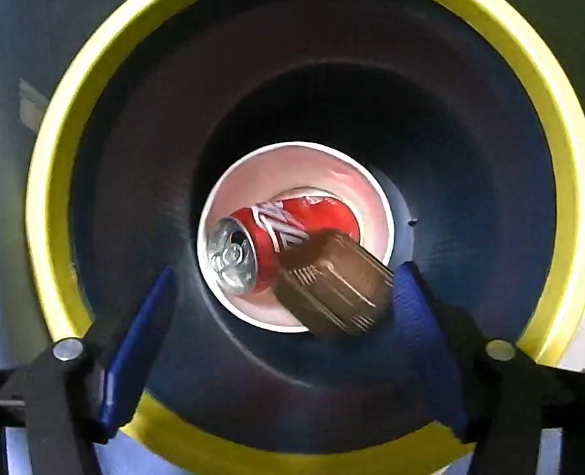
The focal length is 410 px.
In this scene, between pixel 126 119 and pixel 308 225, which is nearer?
pixel 126 119

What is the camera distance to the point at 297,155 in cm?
27.4

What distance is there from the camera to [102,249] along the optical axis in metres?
0.178

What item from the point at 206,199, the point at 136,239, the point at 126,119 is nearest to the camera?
the point at 126,119

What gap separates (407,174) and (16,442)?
24.5 cm

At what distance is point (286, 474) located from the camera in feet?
0.416

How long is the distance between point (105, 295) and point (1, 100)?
0.324 ft

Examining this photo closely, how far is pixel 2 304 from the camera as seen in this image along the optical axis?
0.116 metres

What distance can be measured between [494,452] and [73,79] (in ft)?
0.616

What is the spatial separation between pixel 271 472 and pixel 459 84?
7.09 inches

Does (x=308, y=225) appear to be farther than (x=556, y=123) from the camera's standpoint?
Yes

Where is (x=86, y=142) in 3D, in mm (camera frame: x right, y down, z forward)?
(-92, -39, 161)

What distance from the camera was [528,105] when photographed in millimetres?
140

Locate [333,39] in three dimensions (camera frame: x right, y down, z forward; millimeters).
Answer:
(21, -100, 189)

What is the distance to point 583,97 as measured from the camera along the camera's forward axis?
1.549 ft

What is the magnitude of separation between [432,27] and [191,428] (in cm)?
19.6

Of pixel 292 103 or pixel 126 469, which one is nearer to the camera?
pixel 126 469

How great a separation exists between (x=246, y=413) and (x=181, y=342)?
0.061m

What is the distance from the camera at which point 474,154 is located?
0.182 meters

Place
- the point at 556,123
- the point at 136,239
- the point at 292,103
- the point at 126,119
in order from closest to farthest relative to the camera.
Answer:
the point at 556,123 → the point at 126,119 → the point at 136,239 → the point at 292,103

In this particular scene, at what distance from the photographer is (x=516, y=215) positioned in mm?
160

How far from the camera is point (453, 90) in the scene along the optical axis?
6.83 inches

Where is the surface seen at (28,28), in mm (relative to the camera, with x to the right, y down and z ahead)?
(-149, -110, 169)
